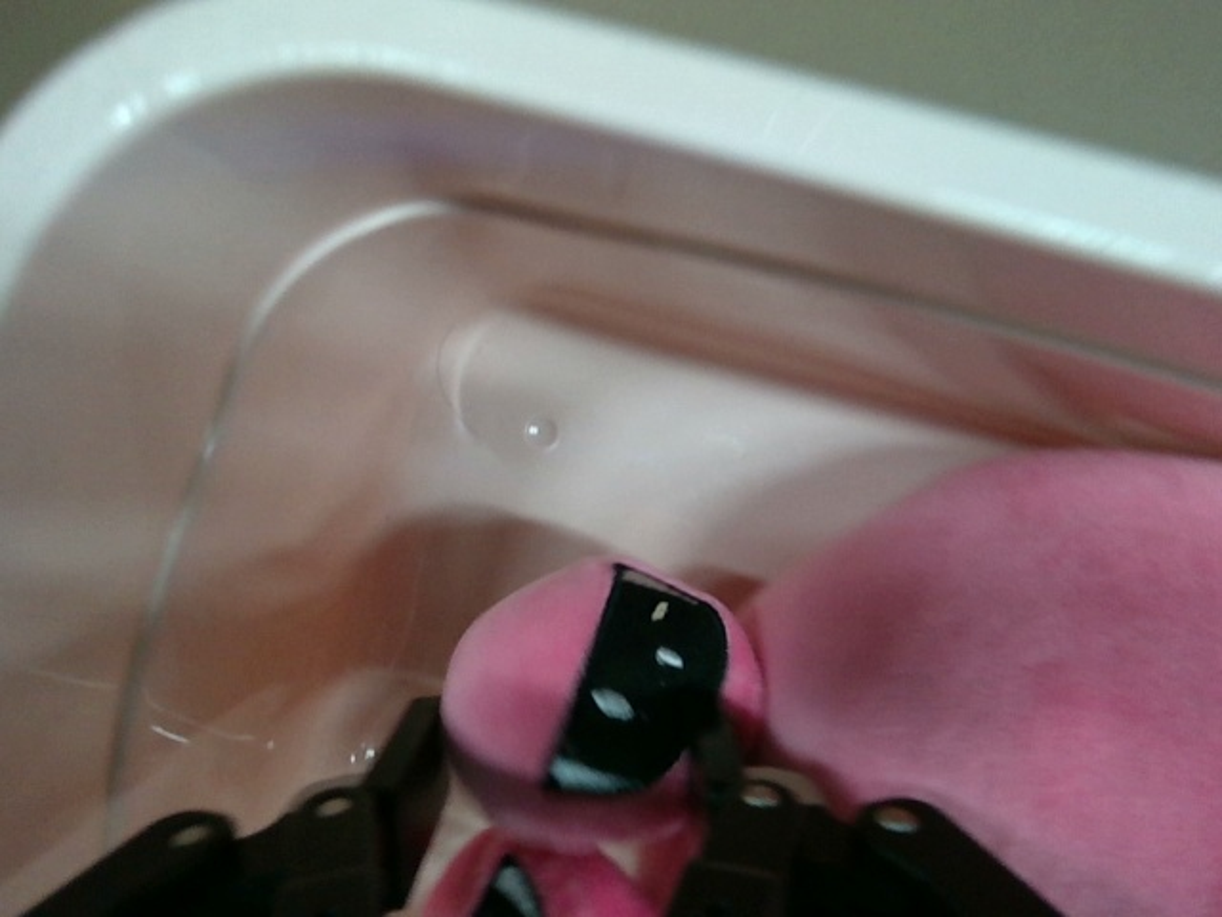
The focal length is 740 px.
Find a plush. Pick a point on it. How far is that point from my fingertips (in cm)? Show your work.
Where the fingertips would meet: at (567, 730), depth: about 16.4 cm
Plush: at (583, 686), depth: about 14.0 cm
Ahead = object depth - fingertip depth = 14.0 - 16.4 = -2.4 cm
Right of the fingertips: about 0.5 cm
Down from the fingertips: about -1.7 cm
Total distance = sqrt(ahead^2 + right^2 + down^2) = sqrt((-2.4)^2 + 0.5^2 + (-1.7)^2) = 3.0 cm
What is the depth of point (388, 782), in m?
0.123
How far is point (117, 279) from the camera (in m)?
0.102
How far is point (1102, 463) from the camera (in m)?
0.172
